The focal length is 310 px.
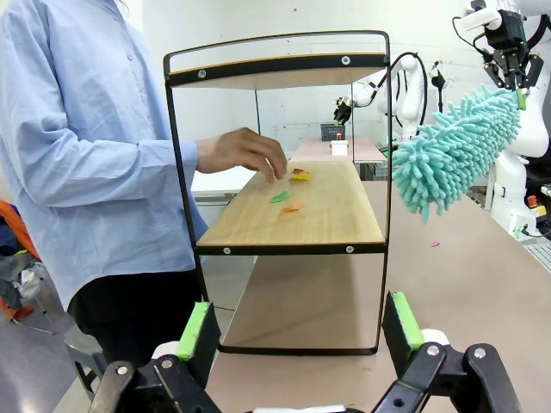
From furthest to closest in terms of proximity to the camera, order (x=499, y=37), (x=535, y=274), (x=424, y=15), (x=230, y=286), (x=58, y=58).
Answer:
(x=424, y=15), (x=230, y=286), (x=535, y=274), (x=499, y=37), (x=58, y=58)

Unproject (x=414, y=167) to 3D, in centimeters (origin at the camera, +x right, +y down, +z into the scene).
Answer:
(13.7, -5.7, 29.8)

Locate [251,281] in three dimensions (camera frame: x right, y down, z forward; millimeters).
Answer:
(-53, 104, 537)

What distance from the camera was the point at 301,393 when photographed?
314 mm

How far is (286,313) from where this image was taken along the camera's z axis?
1.486 feet

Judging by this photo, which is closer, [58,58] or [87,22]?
[58,58]

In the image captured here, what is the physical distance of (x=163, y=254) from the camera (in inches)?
19.41

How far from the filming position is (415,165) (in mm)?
298

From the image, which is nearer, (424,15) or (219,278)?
(219,278)

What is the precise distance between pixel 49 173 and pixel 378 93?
241.9cm

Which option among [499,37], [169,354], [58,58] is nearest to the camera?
[169,354]

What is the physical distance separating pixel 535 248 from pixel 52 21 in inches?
50.91

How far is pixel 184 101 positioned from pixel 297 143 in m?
1.51

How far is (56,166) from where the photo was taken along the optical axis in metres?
0.32

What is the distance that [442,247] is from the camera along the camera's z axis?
23.29 inches

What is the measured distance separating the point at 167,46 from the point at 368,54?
230.7 centimetres

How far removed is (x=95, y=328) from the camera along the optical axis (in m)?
0.45

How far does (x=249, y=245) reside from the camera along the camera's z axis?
31.9cm

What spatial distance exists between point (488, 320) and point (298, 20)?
11.385 feet

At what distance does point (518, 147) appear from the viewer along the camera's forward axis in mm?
727

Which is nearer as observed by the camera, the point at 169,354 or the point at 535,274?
the point at 169,354

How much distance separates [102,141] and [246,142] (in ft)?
0.68

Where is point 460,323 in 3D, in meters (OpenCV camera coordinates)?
(0.257, 0.145, 0.383)
